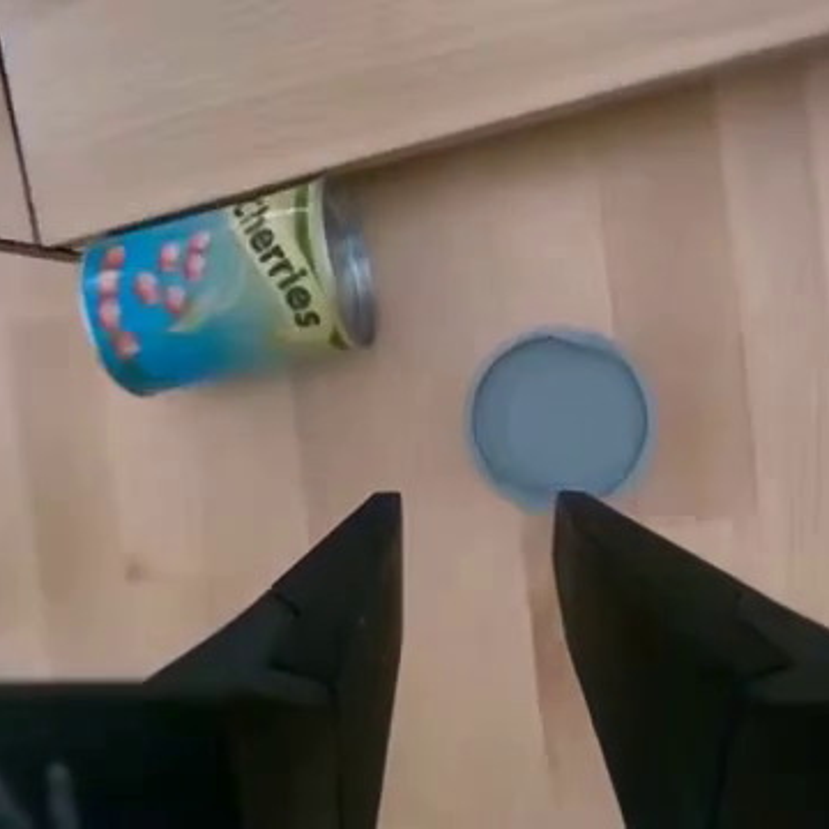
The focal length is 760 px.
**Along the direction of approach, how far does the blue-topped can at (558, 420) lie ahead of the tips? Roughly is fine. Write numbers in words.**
six inches

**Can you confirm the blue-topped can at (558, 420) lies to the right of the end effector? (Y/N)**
Y

